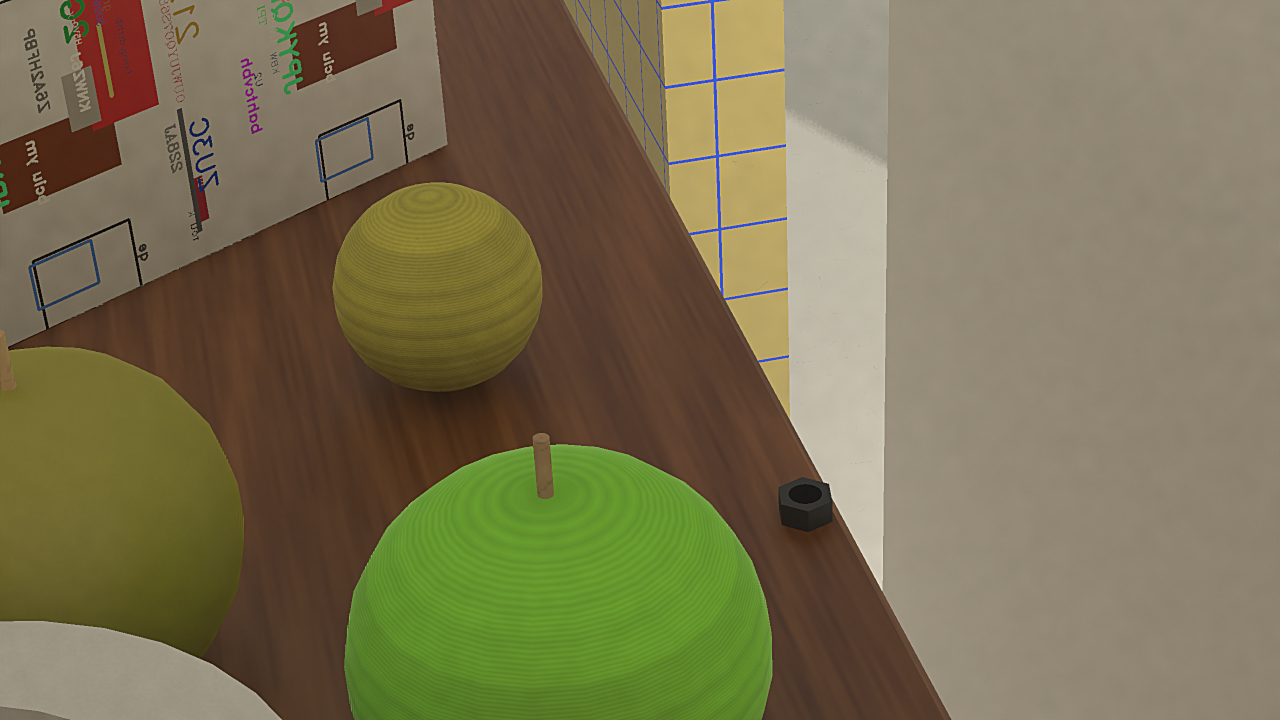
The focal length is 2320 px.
Question: How far is the nut at (805,504) from me, looking through this camera, in cm? A rough figure will do. Number only.
Answer: 43

Question: How far is the ball at (437,287) from me, looking through this camera, in cm? A rough figure will do. Number only.
Answer: 45

Question: How far is point (52,242) from me, looking through this camera, in cm? A rough figure will do. Number only.
Answer: 50

Question: How far is point (1245,139) from me, looking through this camera, in cm? A rough figure will do. Number only.
Answer: 83

Question: How far is point (551,251) from me, looking through this camera, in cm? A rough figure will do. Number only.
Answer: 53

Question: How far is point (1123,313) from me, looking through this camera, in cm? A rough figure will do. Number only.
Answer: 97

Question: How far off is point (167,544) from the ball at (437,287), in cm? A rough figure will do. Number only.
Answer: 10

